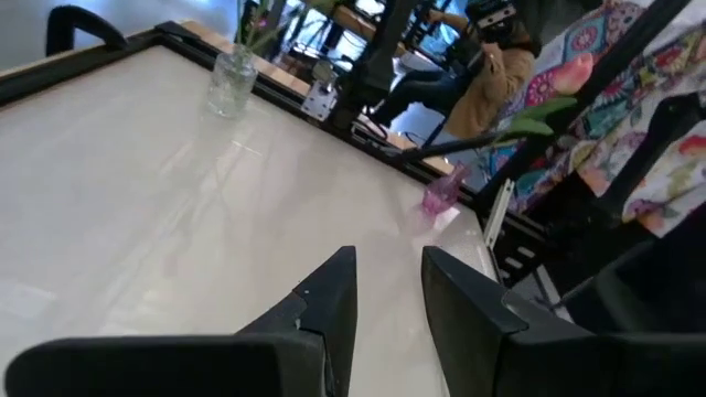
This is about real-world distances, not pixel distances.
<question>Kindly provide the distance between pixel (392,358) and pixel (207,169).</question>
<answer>Around 0.33m.</answer>
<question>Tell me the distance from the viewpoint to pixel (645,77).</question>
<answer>Around 2.36m.</answer>
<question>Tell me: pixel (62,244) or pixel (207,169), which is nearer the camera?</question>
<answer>Pixel (62,244).</answer>
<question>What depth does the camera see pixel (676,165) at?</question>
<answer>Around 2.03m.</answer>
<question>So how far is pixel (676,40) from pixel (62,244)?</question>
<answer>Around 3.19m.</answer>
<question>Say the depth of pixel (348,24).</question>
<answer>Around 1.78m.</answer>
